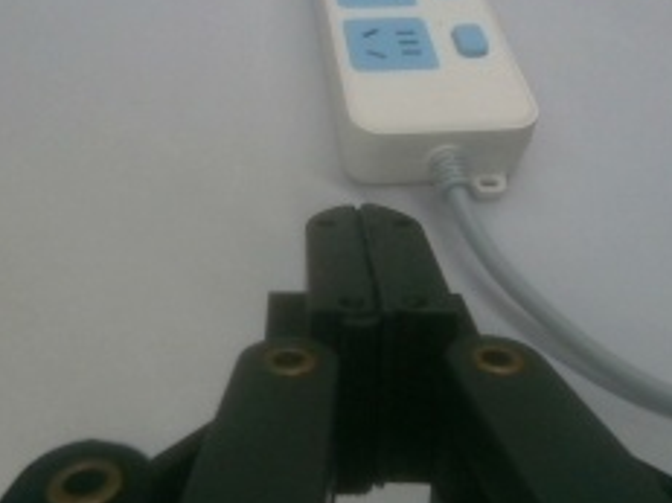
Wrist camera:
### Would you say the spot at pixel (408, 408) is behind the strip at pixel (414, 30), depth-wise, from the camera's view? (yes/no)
no

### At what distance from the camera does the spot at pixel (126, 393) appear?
approx. 189 millimeters

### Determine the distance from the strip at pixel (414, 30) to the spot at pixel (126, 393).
approx. 176 millimeters

